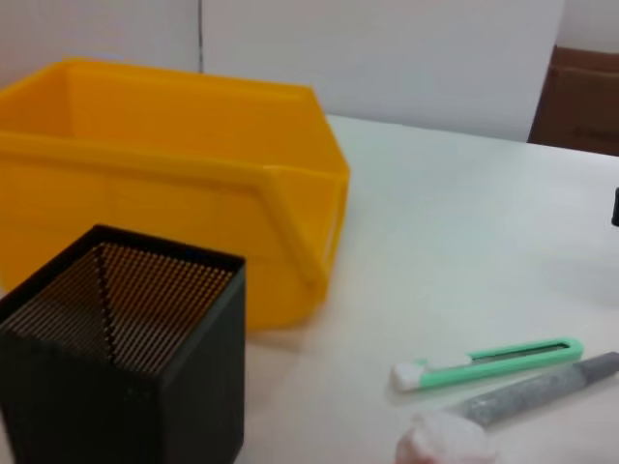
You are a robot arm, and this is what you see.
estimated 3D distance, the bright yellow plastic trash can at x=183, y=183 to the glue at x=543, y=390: 8.9 in
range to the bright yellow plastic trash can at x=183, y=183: 12.1 in
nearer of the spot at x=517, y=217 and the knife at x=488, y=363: the knife at x=488, y=363
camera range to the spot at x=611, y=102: 84.4 in
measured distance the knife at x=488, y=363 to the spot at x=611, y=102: 83.9 in
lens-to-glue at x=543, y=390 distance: 12.9 in
